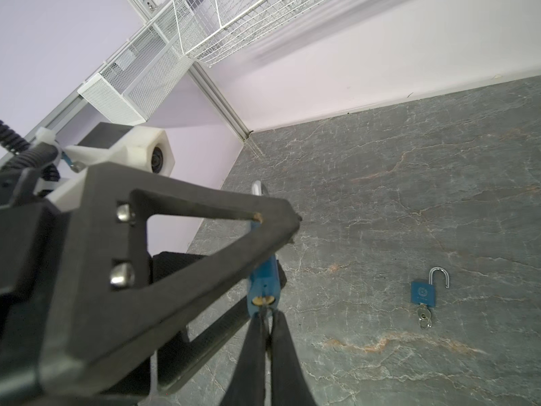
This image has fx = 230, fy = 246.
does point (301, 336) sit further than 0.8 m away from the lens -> nope
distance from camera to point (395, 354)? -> 28.5 cm
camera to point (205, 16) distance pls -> 51.9 cm
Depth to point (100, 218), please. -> 6.9 cm
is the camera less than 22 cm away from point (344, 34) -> nope
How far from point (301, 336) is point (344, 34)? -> 53.8 cm
